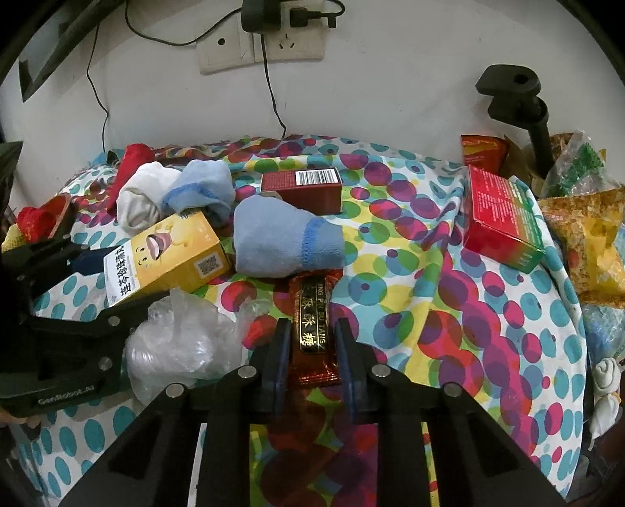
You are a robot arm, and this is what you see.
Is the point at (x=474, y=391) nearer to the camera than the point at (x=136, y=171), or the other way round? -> the point at (x=474, y=391)
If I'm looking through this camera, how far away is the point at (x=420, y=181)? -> 0.212 metres
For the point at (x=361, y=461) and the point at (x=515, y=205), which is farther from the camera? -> the point at (x=515, y=205)
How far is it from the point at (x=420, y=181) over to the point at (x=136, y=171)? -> 0.295 metres
